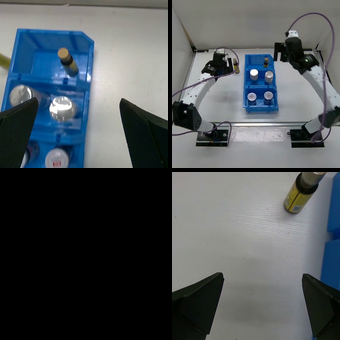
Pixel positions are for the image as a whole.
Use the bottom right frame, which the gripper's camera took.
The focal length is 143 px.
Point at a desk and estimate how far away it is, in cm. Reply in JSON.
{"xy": [225, 244], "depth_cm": 32.4}
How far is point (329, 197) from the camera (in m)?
0.33
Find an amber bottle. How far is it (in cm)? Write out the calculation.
Position in the image: (297, 197)
Edges: (293, 183), (312, 195)
Size in pixels = sqrt((312 - 293)^2 + (195 - 183)^2) = 22 px
Real size: about 3.6 cm
Depth = focal length * real size / size in pixels = 143 * 3.6 / 22 = 23.4 cm
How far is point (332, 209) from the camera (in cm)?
30.9
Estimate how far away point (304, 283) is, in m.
0.14
